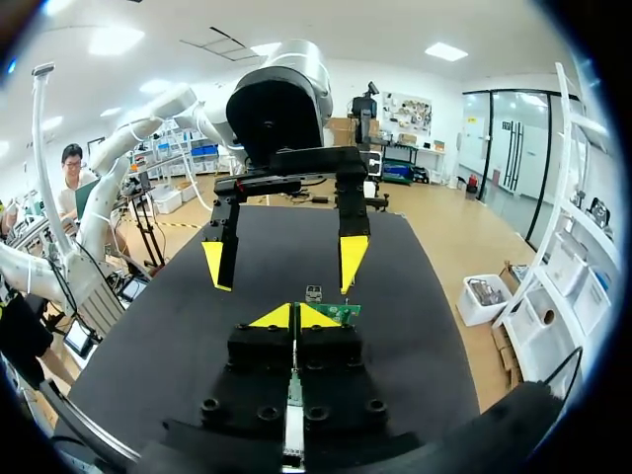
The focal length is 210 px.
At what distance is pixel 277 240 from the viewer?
56.7 cm

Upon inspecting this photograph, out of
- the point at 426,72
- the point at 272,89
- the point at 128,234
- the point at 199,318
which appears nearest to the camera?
the point at 272,89

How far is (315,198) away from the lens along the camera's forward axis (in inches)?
109.32

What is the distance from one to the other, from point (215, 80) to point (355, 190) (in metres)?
4.984

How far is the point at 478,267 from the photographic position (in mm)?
1439

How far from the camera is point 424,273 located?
0.423 metres

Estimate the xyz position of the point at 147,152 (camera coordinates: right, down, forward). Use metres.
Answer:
(-3.158, -1.596, 3.146)

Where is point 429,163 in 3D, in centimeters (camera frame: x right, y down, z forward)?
(259.1, -139.7, 358.5)

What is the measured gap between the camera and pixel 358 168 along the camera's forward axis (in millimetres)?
151

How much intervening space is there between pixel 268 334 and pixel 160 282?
0.468 m

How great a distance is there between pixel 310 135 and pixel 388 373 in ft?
1.053

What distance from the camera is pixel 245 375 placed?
2.38 inches

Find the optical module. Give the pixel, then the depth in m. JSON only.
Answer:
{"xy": [313, 293], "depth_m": 0.191}

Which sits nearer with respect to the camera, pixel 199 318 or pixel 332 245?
pixel 199 318

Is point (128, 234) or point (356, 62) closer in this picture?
point (128, 234)

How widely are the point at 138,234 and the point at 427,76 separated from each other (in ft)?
18.534

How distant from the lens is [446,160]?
3461 millimetres

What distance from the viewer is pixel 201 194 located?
3.165 metres
